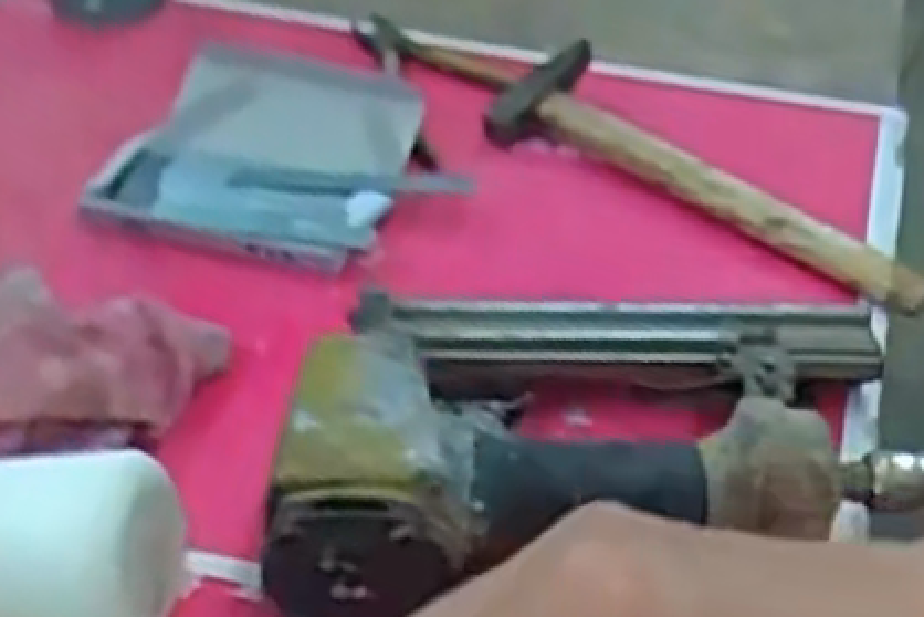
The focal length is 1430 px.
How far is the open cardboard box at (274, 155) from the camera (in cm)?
68.0
